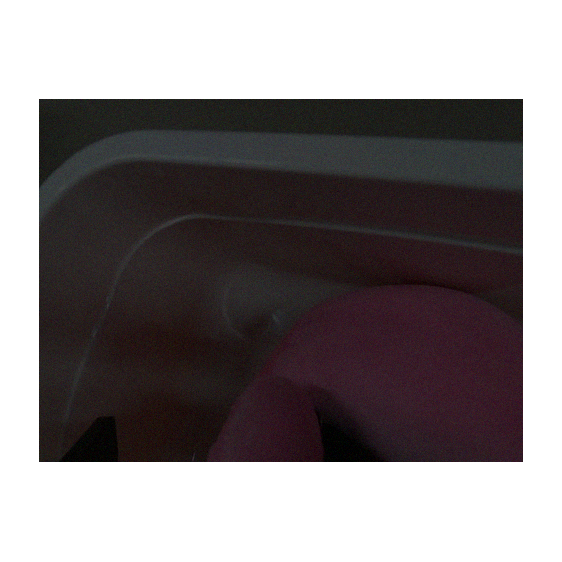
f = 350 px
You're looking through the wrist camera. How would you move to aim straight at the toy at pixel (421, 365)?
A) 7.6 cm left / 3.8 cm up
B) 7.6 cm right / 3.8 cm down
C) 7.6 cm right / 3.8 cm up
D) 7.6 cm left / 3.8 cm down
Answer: C)
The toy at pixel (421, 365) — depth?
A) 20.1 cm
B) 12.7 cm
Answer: B)
